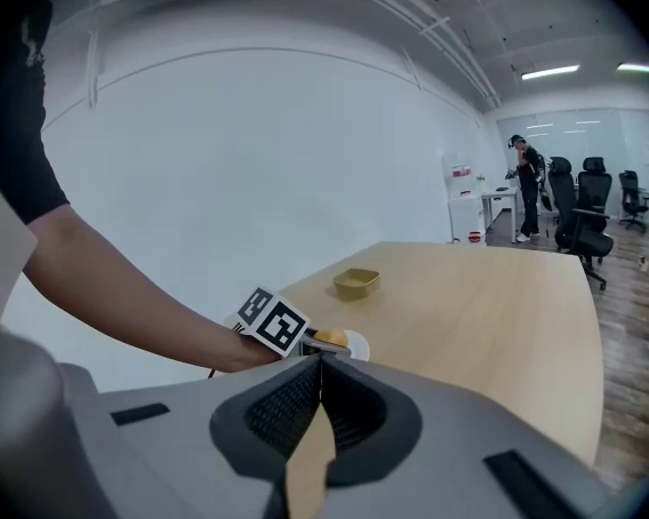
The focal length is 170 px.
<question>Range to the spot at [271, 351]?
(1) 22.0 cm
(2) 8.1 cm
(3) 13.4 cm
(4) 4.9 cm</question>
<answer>(1)</answer>
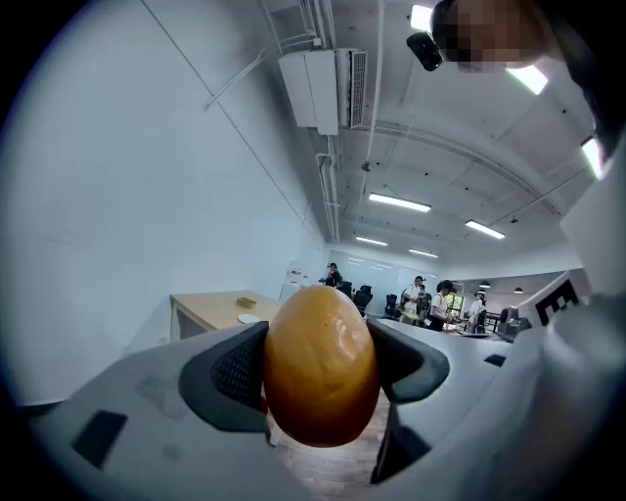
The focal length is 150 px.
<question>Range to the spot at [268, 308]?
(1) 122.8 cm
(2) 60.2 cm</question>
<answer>(1)</answer>
